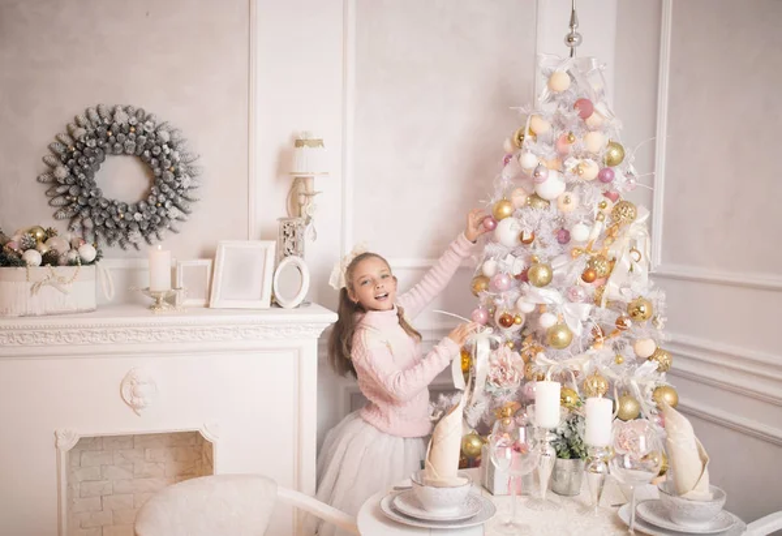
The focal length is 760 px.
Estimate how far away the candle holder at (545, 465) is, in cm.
213.7
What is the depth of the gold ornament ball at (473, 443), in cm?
285.9
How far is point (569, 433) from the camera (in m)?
2.307
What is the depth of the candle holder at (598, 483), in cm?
209.6
